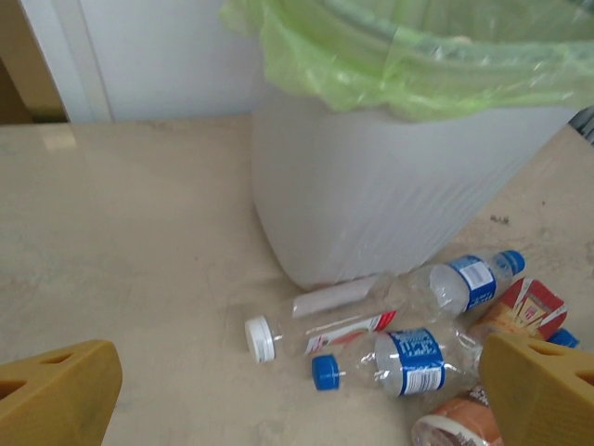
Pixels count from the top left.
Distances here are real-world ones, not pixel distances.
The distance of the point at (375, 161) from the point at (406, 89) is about 5.9 cm.
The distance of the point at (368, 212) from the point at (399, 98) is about 11.1 cm.
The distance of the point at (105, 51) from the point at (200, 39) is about 13.0 cm.
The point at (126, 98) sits 54.8 cm from the camera.
